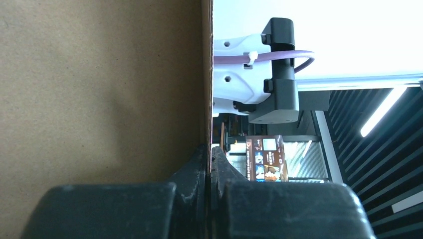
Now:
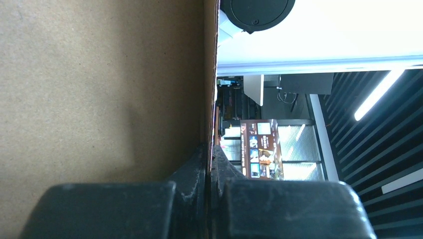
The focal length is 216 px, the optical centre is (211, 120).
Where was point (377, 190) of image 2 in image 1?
[387, 209]
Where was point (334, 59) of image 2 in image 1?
[329, 78]
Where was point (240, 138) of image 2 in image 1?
[245, 153]
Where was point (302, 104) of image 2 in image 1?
[307, 121]
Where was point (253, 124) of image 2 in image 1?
[259, 140]
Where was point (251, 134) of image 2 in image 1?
[256, 150]
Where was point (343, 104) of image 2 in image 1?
[349, 121]
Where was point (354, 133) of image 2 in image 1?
[361, 149]
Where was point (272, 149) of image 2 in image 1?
[278, 165]
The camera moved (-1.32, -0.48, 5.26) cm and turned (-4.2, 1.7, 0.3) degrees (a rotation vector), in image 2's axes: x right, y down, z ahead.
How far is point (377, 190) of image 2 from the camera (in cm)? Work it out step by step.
In image 1: (387, 209)
Lens distortion: small
Corrected for the turn = (387, 209) rotated by (4.2, -1.7, -0.3) degrees = (373, 188)
Shift in x = 373 - 377 = -4 px, too small to triangulate
Depth by eye ≈ 277.1 cm
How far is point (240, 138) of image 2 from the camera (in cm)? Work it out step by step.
In image 1: (245, 153)
Lens distortion: small
Corrected for the turn = (245, 153) rotated by (4.2, -1.7, -0.3) degrees = (238, 137)
Shift in x = 238 - 240 = -2 px, too small to triangulate
Depth by eye ≈ 421.5 cm
